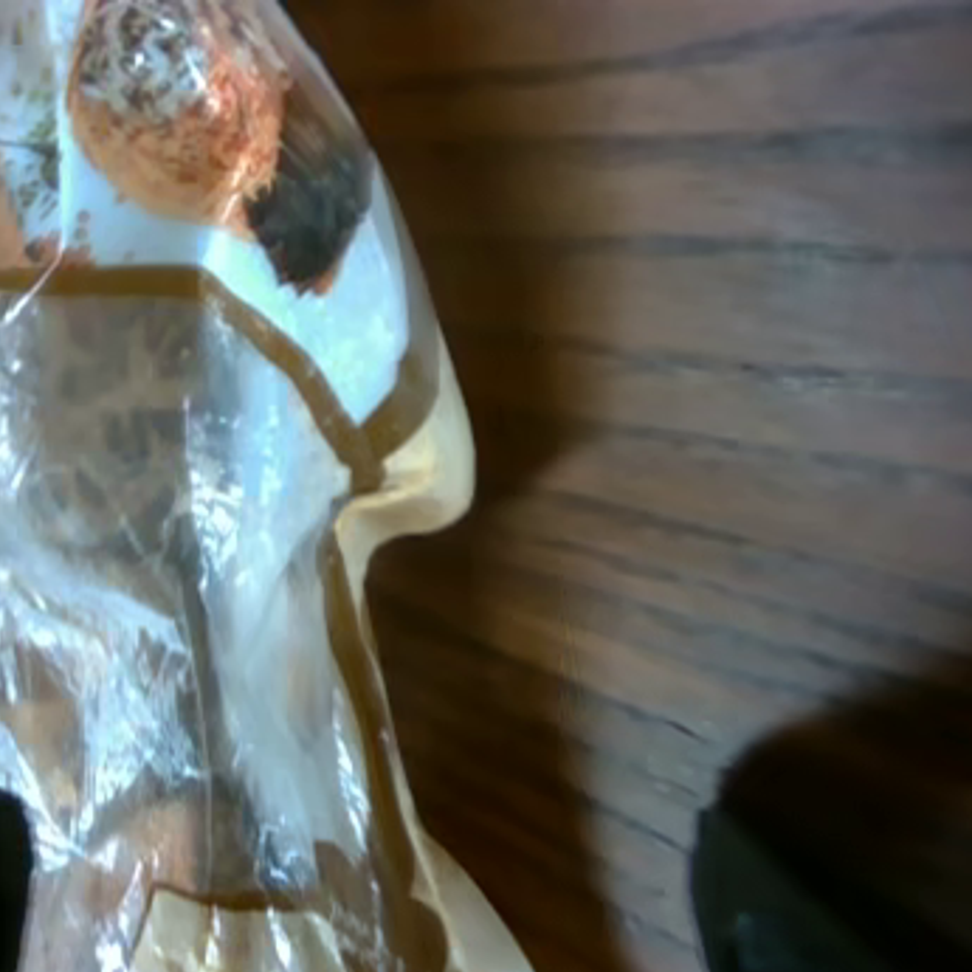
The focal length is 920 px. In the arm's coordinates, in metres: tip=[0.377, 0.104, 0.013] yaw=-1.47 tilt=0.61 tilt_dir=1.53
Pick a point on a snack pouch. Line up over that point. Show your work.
Snack pouch: at (23, 263)
Spot straight below the gripper: (388, 819)
Offset right in the image ≈ -0.043 m
Offset up in the image ≈ 0.056 m
Image right, in the arm's axes = (cos(yaw), sin(yaw)) = (cos(-1.47), sin(-1.47)) = (0.101, -0.995)
Image up, in the arm's axes = (-sin(yaw), cos(yaw)) = (0.995, 0.101)
Move = offset right * image right + offset up * image up = -0.043 * (0.101, -0.995) + 0.056 * (0.995, 0.101) = (0.051, 0.048) m
Goal = tip + move = (0.377, 0.104) + (0.051, 0.048) = (0.428, 0.152) m
Length of the move = sqrt(0.051^2 + 0.048^2) = 0.070 m
Already lined up (within 0.02 m)? 0.070 >= 0.02, so no
